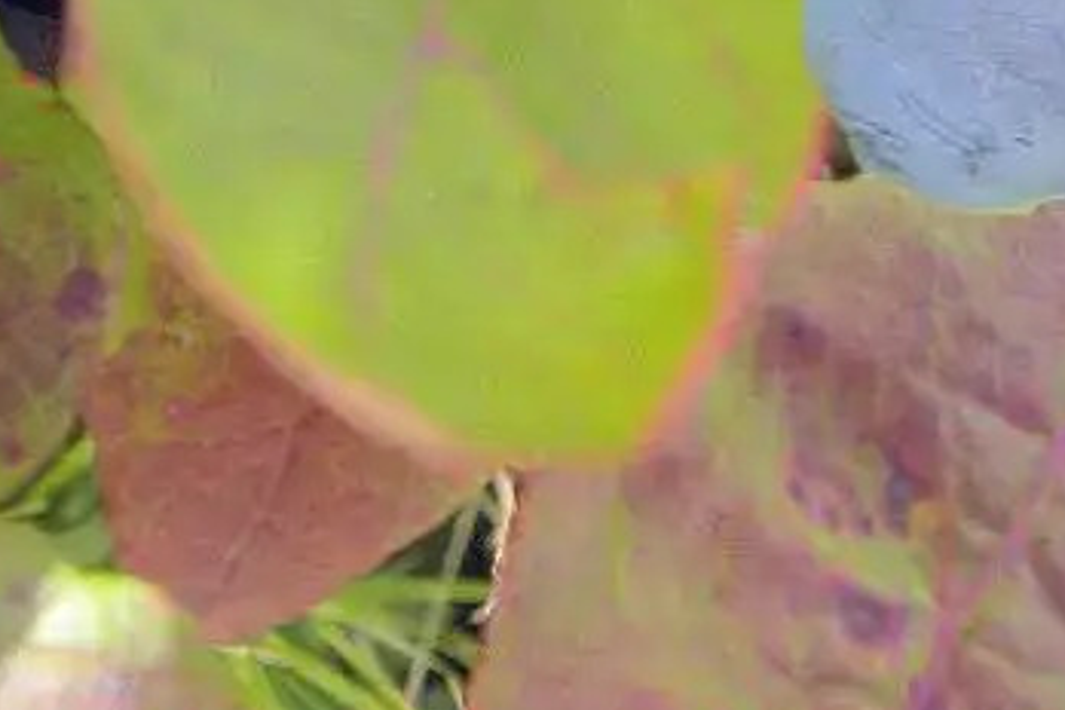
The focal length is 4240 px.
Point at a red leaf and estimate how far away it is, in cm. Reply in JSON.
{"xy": [240, 472], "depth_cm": 16.8}
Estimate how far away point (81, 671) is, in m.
0.153
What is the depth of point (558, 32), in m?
0.114
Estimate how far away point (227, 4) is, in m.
0.107
